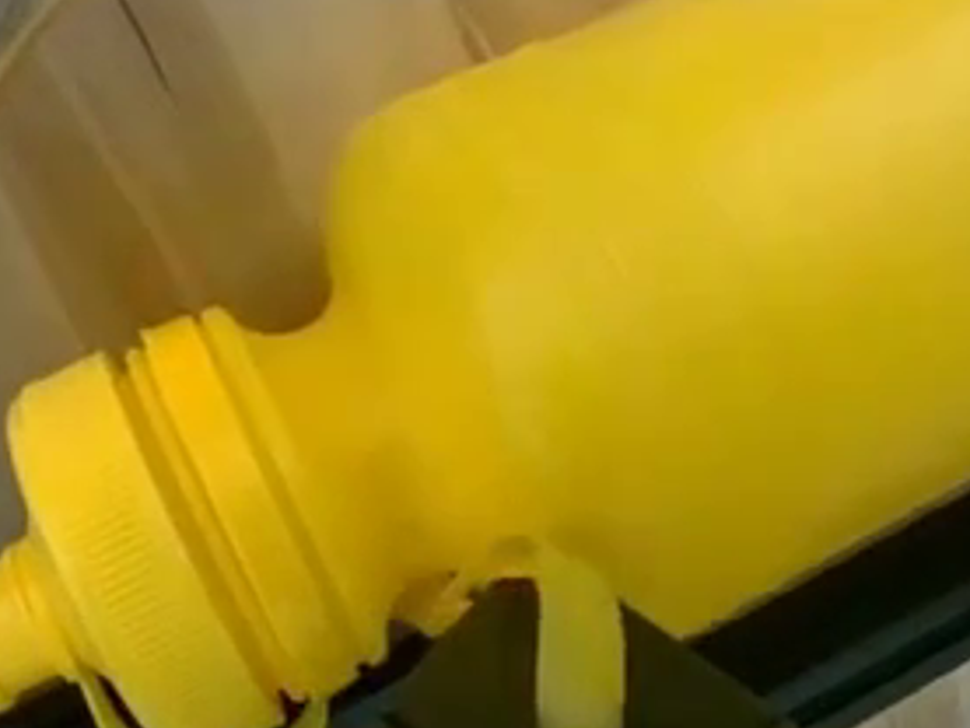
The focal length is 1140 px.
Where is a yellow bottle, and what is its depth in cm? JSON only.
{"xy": [793, 236], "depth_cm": 11.6}
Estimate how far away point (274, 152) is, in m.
0.155
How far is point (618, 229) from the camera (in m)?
0.114
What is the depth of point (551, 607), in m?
0.097
